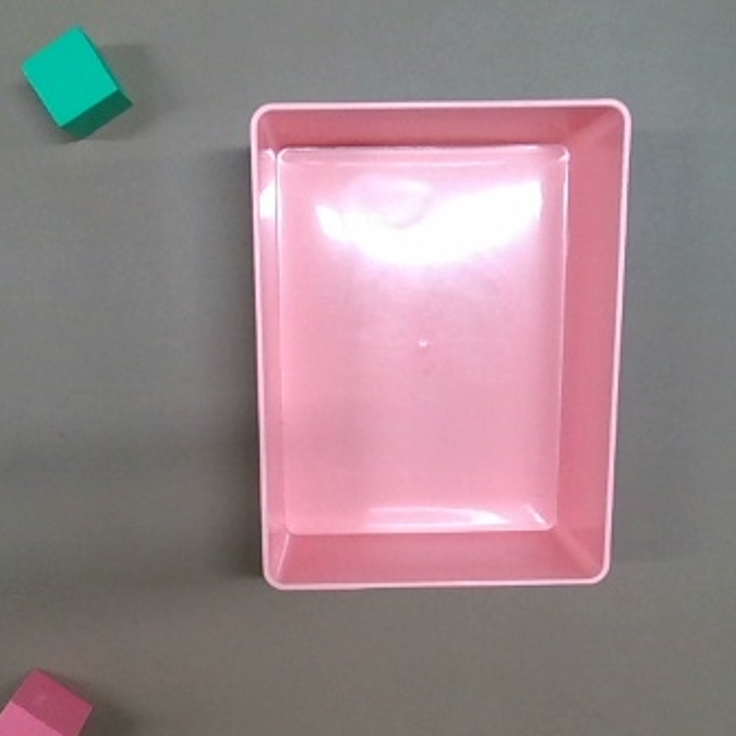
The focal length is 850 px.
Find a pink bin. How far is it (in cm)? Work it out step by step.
Pixel: (599, 343)
Edges: (440, 105), (447, 586)
Size in the image = sqrt((447 - 440)**2 + (586 - 105)**2) = 481 px
Actual size ~ 32.6 cm
Distance = focal length * actual size / size in the image = 850 * 32.6 / 481 = 57.6 cm
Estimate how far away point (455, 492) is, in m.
0.678
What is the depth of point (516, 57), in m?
0.613
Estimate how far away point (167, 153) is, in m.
0.626
